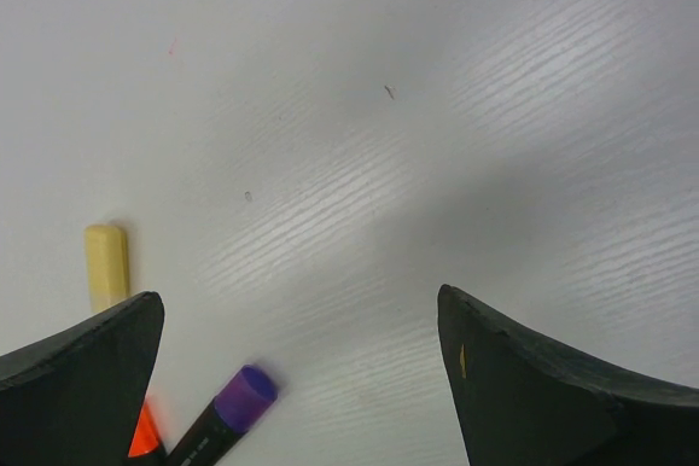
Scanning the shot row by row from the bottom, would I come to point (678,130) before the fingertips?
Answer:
no
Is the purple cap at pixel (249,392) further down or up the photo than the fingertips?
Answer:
down
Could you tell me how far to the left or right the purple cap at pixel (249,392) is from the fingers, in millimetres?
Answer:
left 31 mm
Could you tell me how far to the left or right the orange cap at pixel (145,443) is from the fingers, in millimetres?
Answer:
left 104 mm
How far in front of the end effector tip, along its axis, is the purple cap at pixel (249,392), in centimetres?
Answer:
2.2 cm
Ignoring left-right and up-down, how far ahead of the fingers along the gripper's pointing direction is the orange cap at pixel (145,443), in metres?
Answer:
0.014 m
